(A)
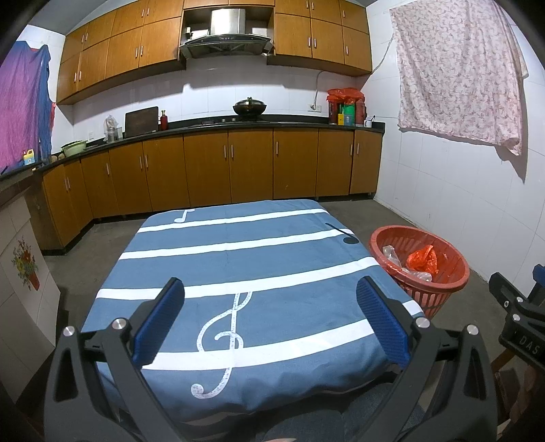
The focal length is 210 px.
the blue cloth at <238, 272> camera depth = 0.36 m
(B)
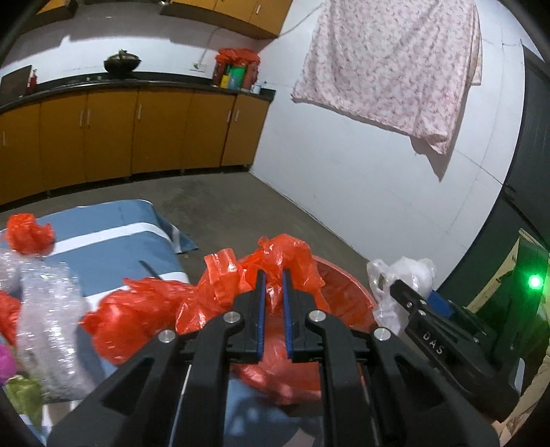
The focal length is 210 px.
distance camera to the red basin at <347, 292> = 0.37 m
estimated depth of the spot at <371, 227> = 1.30 m
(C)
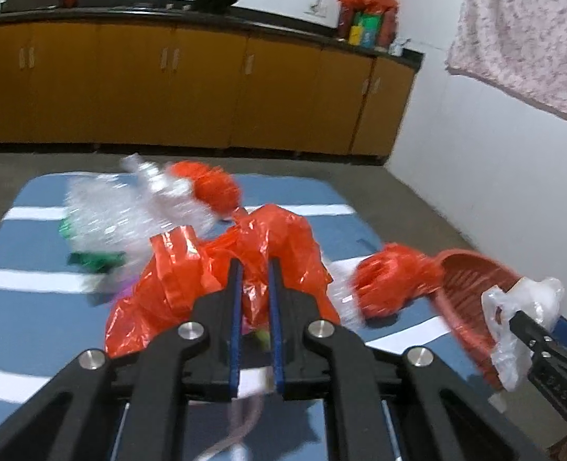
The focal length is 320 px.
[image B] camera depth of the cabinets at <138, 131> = 1.13 m
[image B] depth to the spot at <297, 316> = 0.08 m
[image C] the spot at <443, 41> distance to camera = 1.57 m
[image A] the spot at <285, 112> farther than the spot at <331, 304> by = 1.79 m
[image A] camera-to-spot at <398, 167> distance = 1.70 m
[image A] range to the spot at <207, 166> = 1.65 m
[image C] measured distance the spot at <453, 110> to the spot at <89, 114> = 2.02 m
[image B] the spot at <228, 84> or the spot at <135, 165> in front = The spot at <135, 165>
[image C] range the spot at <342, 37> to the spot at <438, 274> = 2.09 m
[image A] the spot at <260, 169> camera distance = 1.76 m
